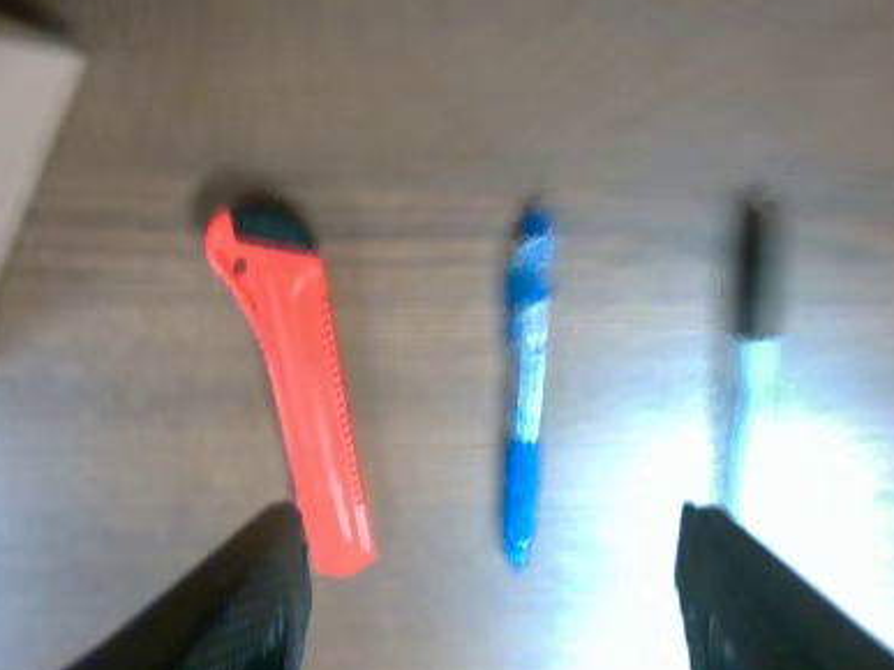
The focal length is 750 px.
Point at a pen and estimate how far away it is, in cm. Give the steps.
Position in the image: (532, 259)
Edges: (513, 567), (533, 205)
Apparent size = √((533 - 513)² + (567 - 205)²) = 363 px
Real size ≈ 14.4 cm
Distance = focal length · real size / apparent size = 750 · 14.4 / 363 = 29.8 cm
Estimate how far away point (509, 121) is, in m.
0.272
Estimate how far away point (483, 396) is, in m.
0.292
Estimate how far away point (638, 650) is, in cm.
32.1
